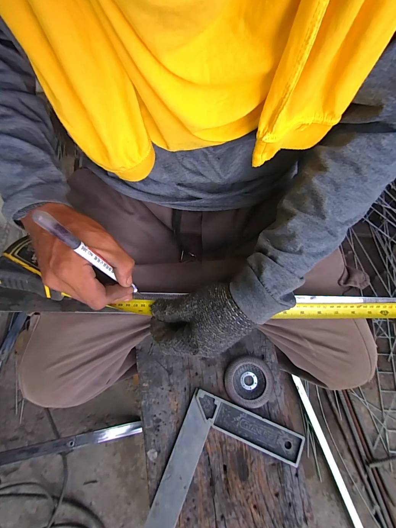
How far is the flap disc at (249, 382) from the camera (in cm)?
41.6
